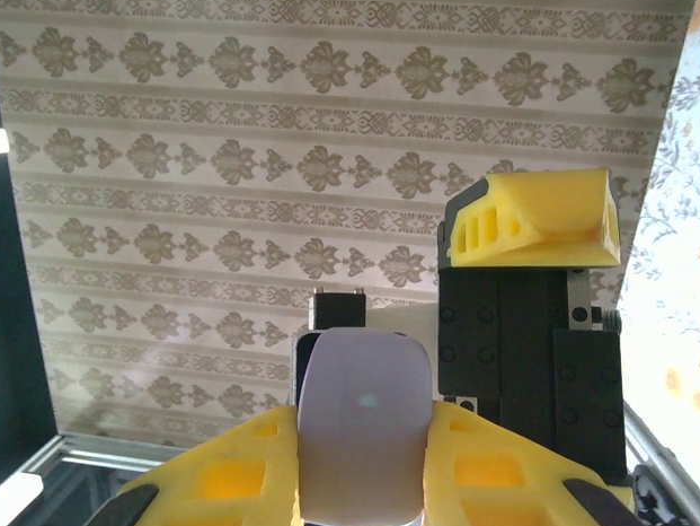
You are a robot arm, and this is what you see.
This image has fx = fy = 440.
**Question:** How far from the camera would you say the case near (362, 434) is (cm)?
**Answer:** 7.8cm

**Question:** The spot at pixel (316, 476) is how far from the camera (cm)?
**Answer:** 6.5cm

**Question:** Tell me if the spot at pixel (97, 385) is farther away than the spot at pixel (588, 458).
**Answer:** Yes

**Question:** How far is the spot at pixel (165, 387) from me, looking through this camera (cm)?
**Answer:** 81.3cm

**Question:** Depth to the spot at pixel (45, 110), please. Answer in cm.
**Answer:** 68.6cm

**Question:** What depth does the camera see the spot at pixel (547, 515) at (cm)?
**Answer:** 5.5cm

